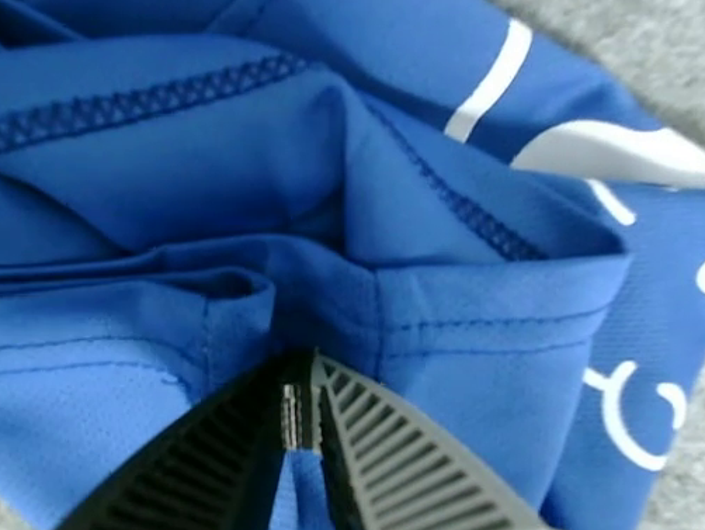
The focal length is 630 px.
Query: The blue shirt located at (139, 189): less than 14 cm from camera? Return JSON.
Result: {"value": true}
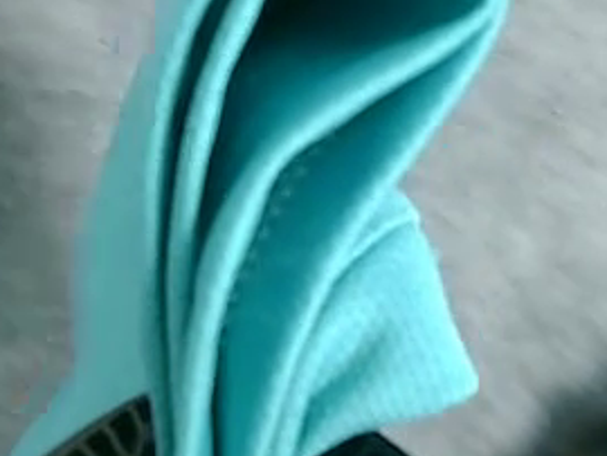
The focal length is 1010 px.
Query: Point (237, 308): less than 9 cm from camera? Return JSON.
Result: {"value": false}
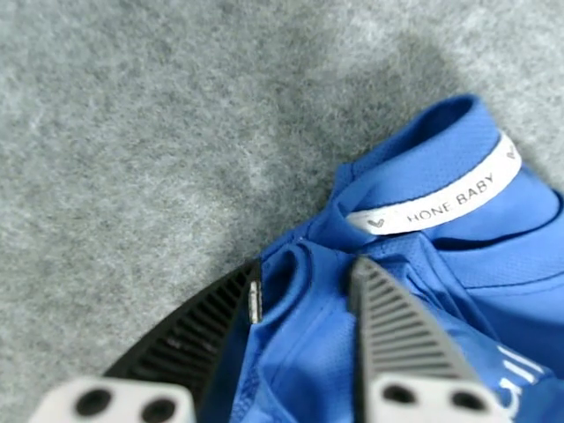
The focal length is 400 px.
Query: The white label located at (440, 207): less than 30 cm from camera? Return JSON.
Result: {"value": true}
